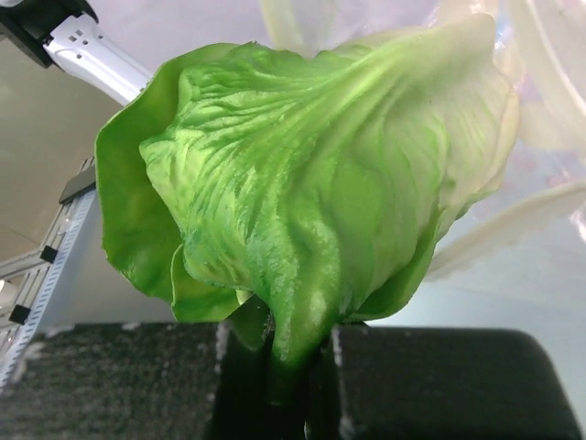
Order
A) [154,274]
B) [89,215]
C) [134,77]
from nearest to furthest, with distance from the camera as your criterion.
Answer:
[154,274]
[134,77]
[89,215]

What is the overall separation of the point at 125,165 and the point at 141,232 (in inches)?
1.10

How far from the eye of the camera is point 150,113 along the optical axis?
144 millimetres

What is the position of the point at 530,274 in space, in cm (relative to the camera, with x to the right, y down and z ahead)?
(21.2, 5.5, 32.7)

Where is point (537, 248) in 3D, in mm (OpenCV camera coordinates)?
(224, 33, 337)

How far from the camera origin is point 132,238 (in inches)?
5.85

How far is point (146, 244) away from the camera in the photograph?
0.496ft

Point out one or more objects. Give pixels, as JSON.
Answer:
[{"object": "leaf", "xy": [310, 183]}]

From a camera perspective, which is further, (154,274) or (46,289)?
(46,289)

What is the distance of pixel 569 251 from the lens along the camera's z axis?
0.324 m

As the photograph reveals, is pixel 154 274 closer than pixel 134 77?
Yes

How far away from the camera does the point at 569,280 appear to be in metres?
0.312

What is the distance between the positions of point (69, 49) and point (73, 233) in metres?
0.295

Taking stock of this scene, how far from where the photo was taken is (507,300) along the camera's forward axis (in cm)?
32.2

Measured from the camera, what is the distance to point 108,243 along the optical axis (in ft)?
0.482

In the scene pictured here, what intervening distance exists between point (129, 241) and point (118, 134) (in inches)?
1.70

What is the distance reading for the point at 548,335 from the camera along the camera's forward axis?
0.295 m
